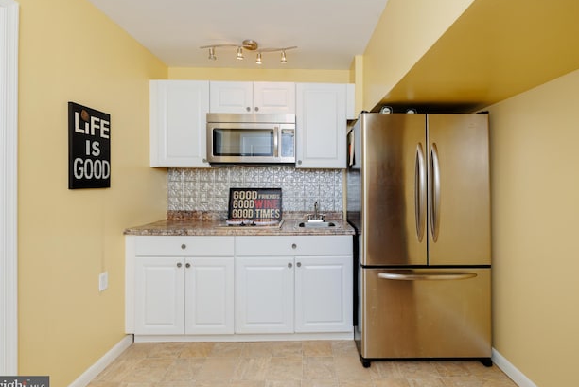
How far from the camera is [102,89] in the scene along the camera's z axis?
2065mm

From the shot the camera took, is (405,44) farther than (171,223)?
No

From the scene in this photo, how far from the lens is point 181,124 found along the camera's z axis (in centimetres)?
274

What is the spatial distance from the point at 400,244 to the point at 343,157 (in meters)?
1.01

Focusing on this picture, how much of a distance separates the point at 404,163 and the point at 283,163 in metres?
1.08

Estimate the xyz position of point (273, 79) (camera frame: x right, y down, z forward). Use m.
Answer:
(-0.15, -1.12, 2.99)

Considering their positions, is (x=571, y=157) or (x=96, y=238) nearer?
(x=571, y=157)

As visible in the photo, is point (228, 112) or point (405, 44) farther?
point (228, 112)

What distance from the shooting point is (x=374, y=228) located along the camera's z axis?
2.08 m

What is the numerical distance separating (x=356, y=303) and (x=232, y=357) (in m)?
1.03

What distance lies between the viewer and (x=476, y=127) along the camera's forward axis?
81.6 inches

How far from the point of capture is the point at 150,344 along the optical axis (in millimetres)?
2373

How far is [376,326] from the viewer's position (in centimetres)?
208

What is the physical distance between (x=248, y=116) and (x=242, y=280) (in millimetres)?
1402

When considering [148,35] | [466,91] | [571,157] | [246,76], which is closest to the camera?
[571,157]

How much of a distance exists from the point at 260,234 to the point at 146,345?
1.25m

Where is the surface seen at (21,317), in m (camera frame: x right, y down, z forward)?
(-1.29, 0.60, 1.44)

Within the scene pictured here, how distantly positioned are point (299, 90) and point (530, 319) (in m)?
2.36

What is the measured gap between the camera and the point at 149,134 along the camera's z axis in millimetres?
2741

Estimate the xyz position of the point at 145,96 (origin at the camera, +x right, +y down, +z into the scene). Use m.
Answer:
(-1.26, -0.84, 2.65)

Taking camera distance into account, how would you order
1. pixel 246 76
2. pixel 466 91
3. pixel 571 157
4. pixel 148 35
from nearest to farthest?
pixel 571 157 < pixel 466 91 < pixel 148 35 < pixel 246 76

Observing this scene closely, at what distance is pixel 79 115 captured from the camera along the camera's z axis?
5.90ft

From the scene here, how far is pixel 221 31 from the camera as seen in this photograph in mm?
2322
